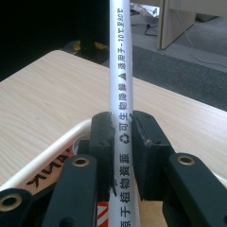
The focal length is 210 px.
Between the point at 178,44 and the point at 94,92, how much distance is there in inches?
58.79

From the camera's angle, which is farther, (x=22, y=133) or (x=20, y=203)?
(x=22, y=133)

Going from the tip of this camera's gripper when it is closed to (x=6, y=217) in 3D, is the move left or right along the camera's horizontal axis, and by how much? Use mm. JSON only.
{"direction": "left", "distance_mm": 29}

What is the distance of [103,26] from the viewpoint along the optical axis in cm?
150.6

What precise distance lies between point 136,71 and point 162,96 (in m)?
1.145

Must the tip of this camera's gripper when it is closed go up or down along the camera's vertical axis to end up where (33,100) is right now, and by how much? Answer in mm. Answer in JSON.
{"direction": "up", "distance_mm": 34}

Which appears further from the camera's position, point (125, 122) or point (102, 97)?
point (102, 97)

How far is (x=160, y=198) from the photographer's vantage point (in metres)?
0.078

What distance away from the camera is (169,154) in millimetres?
74

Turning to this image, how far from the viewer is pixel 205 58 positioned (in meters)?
1.559

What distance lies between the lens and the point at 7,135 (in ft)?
1.208

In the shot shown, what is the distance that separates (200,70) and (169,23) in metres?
0.444

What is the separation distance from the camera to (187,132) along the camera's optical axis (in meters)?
0.341

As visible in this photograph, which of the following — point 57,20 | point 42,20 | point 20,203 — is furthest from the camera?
point 57,20

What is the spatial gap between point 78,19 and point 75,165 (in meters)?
1.507

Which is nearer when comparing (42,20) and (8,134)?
(8,134)

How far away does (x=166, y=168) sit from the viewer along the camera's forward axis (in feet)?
0.238

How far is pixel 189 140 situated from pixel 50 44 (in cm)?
119.7

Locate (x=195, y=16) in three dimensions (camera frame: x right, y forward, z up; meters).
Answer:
(0.736, 1.891, 0.876)

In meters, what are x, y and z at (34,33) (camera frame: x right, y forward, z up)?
(-0.462, 1.174, 0.468)

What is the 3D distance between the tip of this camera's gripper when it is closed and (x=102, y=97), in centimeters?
30.9

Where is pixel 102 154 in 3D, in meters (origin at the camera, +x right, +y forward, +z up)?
(-0.004, 0.075, -0.015)

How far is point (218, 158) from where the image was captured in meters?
0.307

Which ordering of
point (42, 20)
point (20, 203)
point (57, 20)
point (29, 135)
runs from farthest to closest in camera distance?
point (57, 20) > point (42, 20) > point (29, 135) > point (20, 203)

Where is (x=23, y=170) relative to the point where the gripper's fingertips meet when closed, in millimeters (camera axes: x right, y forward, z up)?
(-71, 38, -37)

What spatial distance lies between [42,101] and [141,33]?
5.515 ft

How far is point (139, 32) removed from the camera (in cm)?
191.0
